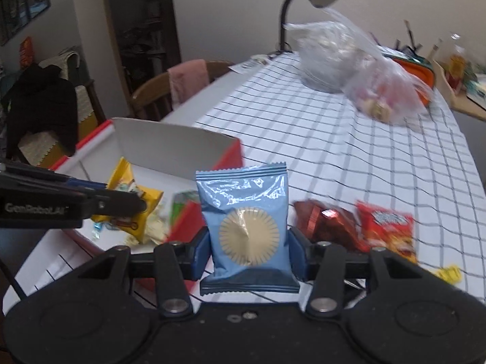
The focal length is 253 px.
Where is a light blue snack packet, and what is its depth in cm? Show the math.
Location: (244, 220)
Edge pixels: (245, 167), (249, 290)
Span in the image = √((249 − 245)² + (290 − 167)²) = 123 px
Real span ≈ 7.1 cm
Depth = focal length × real span / span in the image = 253 × 7.1 / 123 = 14.6 cm
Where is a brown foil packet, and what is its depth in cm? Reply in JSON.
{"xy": [327, 222], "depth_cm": 28.8}
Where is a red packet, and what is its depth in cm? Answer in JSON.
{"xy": [387, 231], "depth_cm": 29.7}
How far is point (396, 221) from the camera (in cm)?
31.2
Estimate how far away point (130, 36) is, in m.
2.998
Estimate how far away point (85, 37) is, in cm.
146.9
